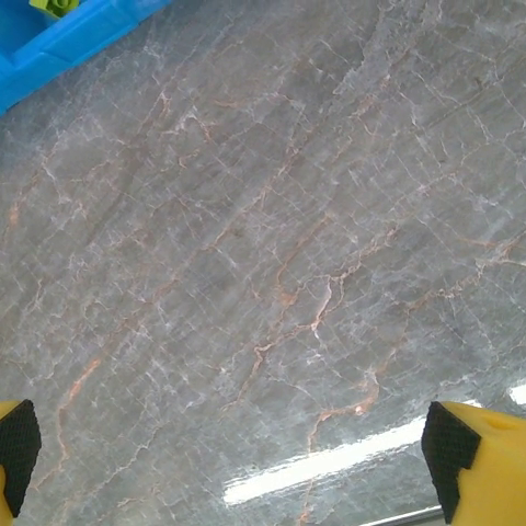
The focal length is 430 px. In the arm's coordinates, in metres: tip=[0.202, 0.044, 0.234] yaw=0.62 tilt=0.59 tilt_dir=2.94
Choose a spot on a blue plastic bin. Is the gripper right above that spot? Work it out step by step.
Blue plastic bin: at (20, 48)
Where the gripper would land: (363, 301)
Gap right in the picture ≈ -0.245 m
Gap up in the picture ≈ 0.188 m
Picture right, in the arm's axes = (cos(yaw), sin(yaw)) = (cos(0.62), sin(0.62)) = (0.814, 0.581)
Picture up, in the arm's axes = (-sin(yaw), cos(yaw)) = (-0.581, 0.814)
Move = gap right × picture right + gap up × picture up = -0.245 × (0.814, 0.581) + 0.188 × (-0.581, 0.814) = (-0.309, 0.011) m
New position = tip + move = (0.202, 0.044) + (-0.309, 0.011) = (-0.107, 0.055) m
Length of the move = √((-0.309)² + 0.011²) = 0.309 m
Lined up (within 0.02 m)? 0.309 ≥ 0.02, so no
